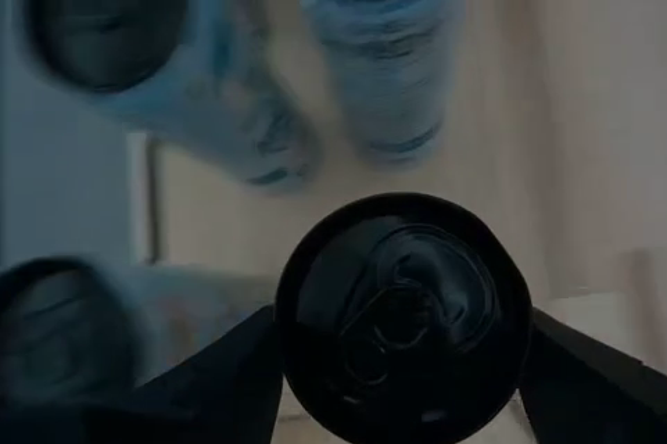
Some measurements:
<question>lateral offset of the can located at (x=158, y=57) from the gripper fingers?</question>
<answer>7.3 centimetres left.</answer>
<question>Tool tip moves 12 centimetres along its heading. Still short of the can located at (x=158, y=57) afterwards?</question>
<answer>no</answer>
